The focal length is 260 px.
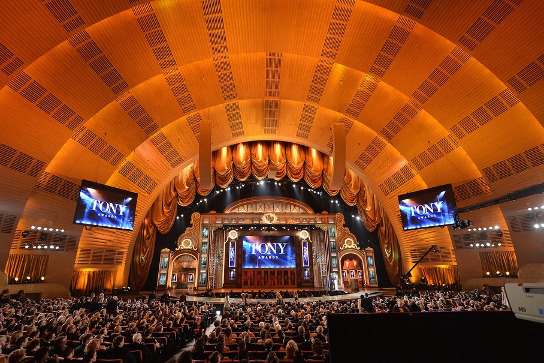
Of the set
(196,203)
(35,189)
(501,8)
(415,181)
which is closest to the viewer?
(501,8)

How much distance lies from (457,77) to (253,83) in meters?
9.05

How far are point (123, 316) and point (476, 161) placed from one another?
14986 mm

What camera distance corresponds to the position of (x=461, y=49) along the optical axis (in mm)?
9227

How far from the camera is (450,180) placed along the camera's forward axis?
43.7 feet

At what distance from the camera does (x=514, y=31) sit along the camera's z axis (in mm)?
7582

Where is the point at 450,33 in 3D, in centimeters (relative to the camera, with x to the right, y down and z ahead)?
(576, -474, 825)

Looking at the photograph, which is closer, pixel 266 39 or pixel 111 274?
pixel 266 39

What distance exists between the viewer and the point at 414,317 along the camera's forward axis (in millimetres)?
2004

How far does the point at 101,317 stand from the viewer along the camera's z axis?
735cm

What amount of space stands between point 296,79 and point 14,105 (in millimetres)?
11549

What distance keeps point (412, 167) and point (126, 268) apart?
18.4 m

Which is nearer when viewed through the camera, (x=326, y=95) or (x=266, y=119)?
(x=326, y=95)

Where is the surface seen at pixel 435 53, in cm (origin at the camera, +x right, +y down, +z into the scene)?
(617, -483, 966)

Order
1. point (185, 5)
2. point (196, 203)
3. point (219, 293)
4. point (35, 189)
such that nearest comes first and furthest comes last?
point (185, 5) < point (35, 189) < point (219, 293) < point (196, 203)

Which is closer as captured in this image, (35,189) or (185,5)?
(185,5)

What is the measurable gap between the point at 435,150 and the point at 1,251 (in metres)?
19.4

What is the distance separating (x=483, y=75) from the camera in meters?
9.45

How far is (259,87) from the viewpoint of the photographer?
13859 mm

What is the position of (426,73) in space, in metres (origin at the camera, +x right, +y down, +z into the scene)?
(6.21, -4.33, 10.28)

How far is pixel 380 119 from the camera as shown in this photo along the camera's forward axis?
13.7m

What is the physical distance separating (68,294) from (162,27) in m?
12.8

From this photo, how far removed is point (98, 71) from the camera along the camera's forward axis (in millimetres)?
9844
